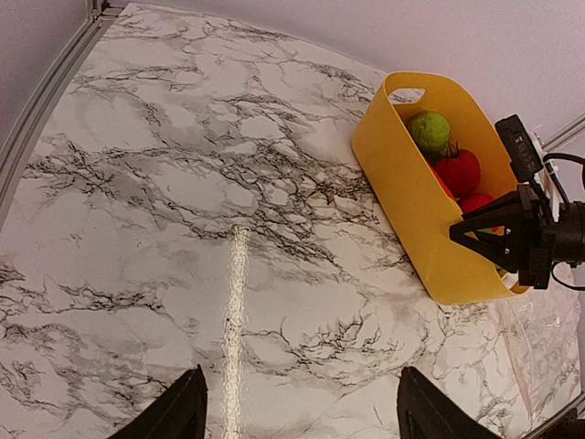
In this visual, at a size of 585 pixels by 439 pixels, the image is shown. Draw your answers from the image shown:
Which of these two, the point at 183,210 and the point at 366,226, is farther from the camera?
the point at 366,226

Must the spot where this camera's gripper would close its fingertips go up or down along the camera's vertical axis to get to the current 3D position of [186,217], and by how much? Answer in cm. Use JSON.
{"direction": "up", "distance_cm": 6.1}

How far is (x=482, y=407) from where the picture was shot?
343 mm

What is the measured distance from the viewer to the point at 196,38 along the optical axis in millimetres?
401

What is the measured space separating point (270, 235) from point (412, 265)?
194mm

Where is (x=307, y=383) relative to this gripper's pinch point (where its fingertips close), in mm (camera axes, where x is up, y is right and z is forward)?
(-102, 8, 184)

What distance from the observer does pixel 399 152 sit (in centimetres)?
33.5

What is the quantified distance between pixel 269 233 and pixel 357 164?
172mm

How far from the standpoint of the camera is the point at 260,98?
396 mm

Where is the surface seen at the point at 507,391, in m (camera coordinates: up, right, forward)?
(-0.271, 0.342, 0.373)

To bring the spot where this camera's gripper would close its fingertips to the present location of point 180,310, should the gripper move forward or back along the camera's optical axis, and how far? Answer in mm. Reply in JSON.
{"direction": "forward", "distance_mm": 168}

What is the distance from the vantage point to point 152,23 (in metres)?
0.381

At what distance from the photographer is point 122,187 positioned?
11.00 inches

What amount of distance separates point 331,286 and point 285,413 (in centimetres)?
14.2

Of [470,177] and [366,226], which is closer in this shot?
[366,226]

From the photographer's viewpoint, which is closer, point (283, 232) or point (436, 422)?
point (436, 422)

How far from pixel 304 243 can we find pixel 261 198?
0.068 meters

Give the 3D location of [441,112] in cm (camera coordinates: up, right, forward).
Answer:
(18.6, 23.5, 44.7)

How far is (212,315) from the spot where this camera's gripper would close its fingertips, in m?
0.197

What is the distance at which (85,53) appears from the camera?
32.2cm

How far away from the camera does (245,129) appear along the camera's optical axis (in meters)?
0.366

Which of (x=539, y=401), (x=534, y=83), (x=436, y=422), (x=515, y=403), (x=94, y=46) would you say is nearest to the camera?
(x=436, y=422)

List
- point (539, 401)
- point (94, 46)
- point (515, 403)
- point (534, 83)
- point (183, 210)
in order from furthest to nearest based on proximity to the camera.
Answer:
1. point (534, 83)
2. point (539, 401)
3. point (515, 403)
4. point (94, 46)
5. point (183, 210)

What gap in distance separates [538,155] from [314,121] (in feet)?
0.974

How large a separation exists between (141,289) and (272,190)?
177 mm

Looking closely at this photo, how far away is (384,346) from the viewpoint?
0.324 meters

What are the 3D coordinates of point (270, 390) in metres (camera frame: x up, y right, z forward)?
(-0.155, -0.026, 0.261)
